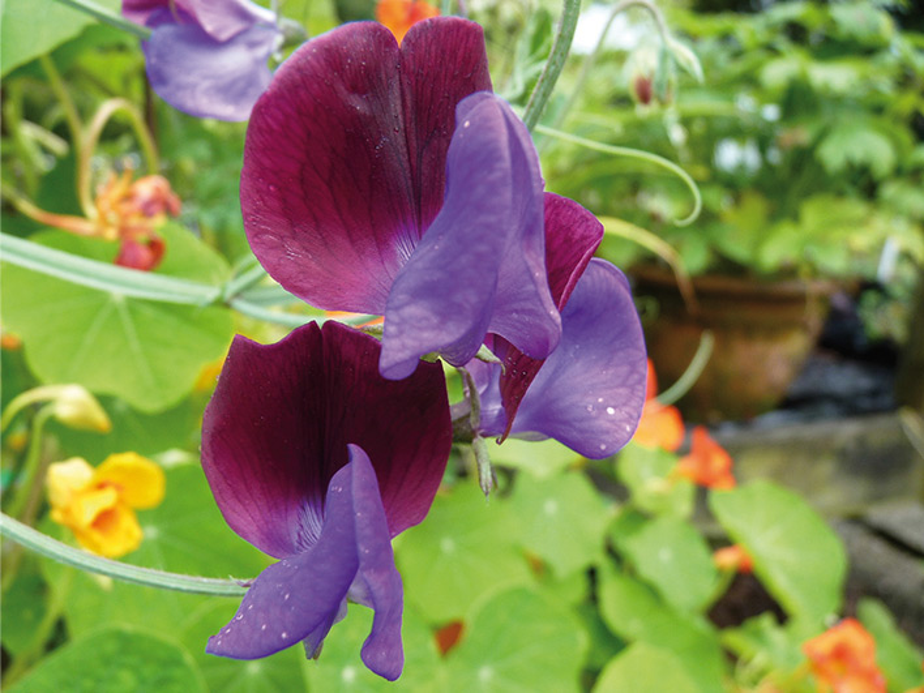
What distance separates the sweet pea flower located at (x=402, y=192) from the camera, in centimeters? 12.2 cm.
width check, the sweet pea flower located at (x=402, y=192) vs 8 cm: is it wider No.
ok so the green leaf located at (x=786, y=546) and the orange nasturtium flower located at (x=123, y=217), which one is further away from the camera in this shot The green leaf.
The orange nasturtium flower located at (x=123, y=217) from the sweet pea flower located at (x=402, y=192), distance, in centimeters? 12.9 cm.
